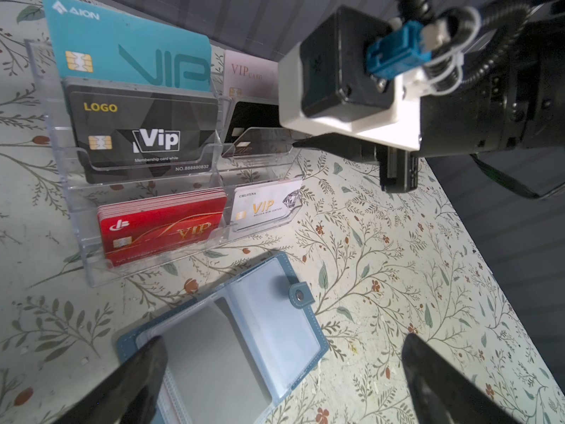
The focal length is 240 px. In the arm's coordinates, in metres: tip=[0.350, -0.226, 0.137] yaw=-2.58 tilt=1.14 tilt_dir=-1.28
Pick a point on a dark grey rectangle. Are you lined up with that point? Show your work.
Dark grey rectangle: at (214, 363)
Spot straight below the gripper: (205, 368)
Gap right in the image ≈ 0.007 m
Gap up in the image ≈ 0.003 m
Image right, in the arm's axes = (cos(yaw), sin(yaw)) = (cos(-2.58), sin(-2.58)) = (-0.846, -0.533)
Image up, in the arm's axes = (-sin(yaw), cos(yaw)) = (0.533, -0.846)
Move = gap right × image right + gap up × image up = 0.007 × (-0.846, -0.533) + 0.003 × (0.533, -0.846) = (-0.004, -0.006) m
Goal = tip + move = (0.350, -0.226) + (-0.004, -0.006) = (0.346, -0.232) m
Distance to move = √((-0.004)² + (-0.006)²) = 0.007 m
Lined up (within 0.02 m)? 0.007 < 0.02, so yes
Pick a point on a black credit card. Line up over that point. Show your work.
Black credit card: at (248, 147)
Spot straight below the gripper: (205, 368)
Gap right in the image ≈ -0.002 m
Gap up in the image ≈ 0.163 m
Image right, in the arm's axes = (cos(yaw), sin(yaw)) = (cos(-2.58), sin(-2.58)) = (-0.846, -0.533)
Image up, in the arm's axes = (-sin(yaw), cos(yaw)) = (0.533, -0.846)
Move = gap right × image right + gap up × image up = -0.002 × (-0.846, -0.533) + 0.163 × (0.533, -0.846) = (0.089, -0.137) m
Goal = tip + move = (0.350, -0.226) + (0.089, -0.137) = (0.439, -0.363) m
Distance to move = √(0.089² + (-0.137)²) = 0.163 m
Lined up already (within 0.02 m)? 0.163 ≥ 0.02, so no
